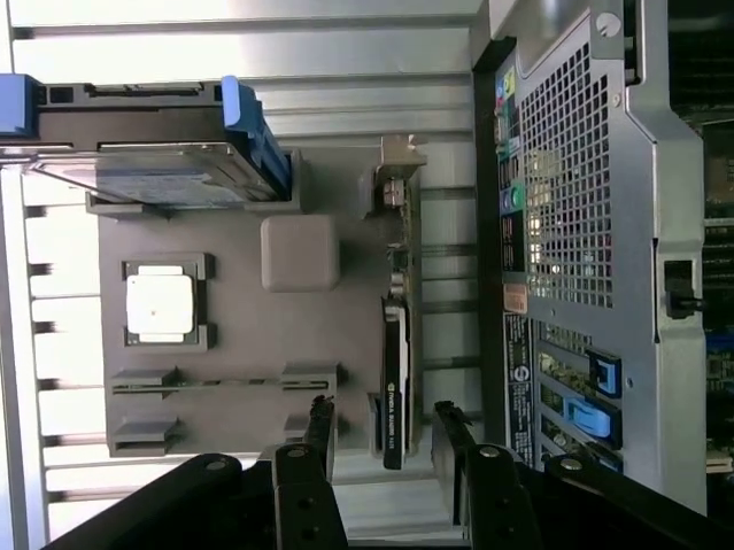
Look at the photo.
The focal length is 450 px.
In camera coordinates, the gpu at pixel 395,369 has a depth of 23.7 cm.
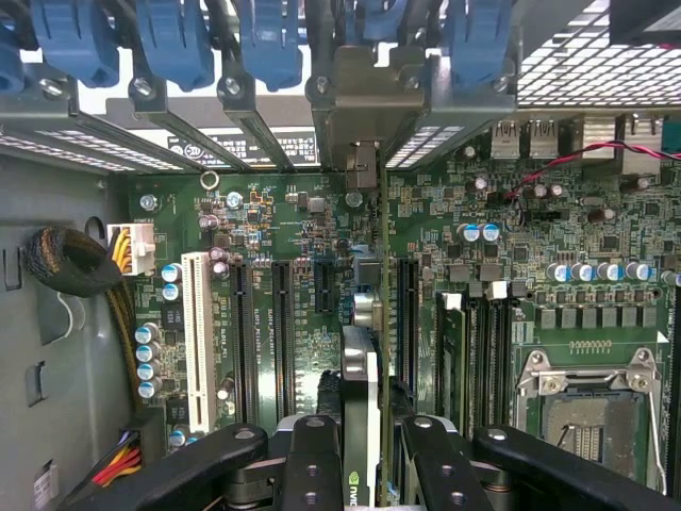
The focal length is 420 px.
In camera coordinates, the motherboard at pixel 309,235 has a depth of 20.7 cm.
